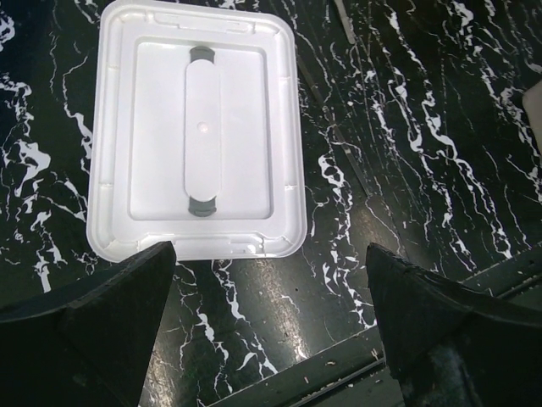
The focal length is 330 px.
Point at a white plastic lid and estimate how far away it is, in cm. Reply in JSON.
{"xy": [196, 169], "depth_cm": 35.7}
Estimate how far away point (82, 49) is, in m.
0.36
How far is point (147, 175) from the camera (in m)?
0.35
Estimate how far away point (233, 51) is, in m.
0.40
